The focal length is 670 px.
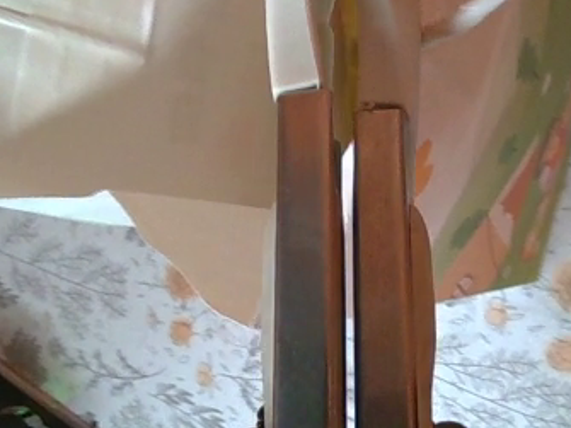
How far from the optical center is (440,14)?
0.152 metres

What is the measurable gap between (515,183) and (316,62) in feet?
0.593

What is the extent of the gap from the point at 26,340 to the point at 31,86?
43.4cm

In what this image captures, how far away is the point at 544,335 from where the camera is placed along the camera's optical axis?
36.1 cm

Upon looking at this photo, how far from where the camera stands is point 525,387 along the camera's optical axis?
36.6 cm

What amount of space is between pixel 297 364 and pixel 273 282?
1.1cm

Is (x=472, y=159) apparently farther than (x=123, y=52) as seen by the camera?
No

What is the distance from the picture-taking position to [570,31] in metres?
0.264

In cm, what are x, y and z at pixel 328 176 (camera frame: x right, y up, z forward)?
(0.6, 0.5, 8.9)

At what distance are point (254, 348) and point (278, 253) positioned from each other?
1.266 ft

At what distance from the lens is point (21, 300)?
0.592 m

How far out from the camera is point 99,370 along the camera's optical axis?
54.1 centimetres

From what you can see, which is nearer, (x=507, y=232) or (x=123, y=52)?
(x=123, y=52)

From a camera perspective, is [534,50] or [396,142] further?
[534,50]

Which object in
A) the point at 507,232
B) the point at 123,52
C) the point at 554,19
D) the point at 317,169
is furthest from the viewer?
the point at 507,232

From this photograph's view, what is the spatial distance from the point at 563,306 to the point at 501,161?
174mm

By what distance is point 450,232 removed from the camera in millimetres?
204

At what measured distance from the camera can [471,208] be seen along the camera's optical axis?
21.1cm

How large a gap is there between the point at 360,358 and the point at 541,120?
0.202 metres

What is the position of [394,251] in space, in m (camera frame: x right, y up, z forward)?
(0.015, -0.005, 0.088)

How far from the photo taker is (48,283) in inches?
22.61

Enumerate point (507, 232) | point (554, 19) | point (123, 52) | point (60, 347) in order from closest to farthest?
point (123, 52) < point (554, 19) < point (507, 232) < point (60, 347)

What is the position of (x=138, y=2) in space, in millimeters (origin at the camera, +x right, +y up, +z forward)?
(-46, 66, 215)
